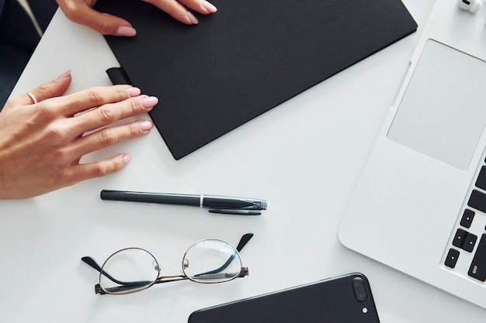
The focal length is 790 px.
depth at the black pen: 682 millimetres
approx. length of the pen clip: 45 millimetres
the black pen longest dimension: 144 millimetres
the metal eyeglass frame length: 131 millimetres
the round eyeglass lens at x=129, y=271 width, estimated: 51 millimetres
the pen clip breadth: 4 millimetres
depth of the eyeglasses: 677 millimetres
